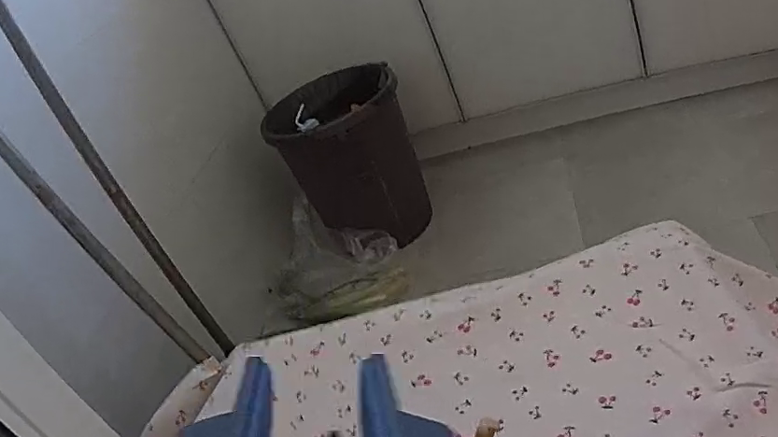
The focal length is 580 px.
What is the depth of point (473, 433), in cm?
40.6
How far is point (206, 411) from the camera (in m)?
0.569
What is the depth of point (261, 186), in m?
1.151
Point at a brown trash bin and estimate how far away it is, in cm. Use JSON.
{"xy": [355, 163], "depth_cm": 95.5}
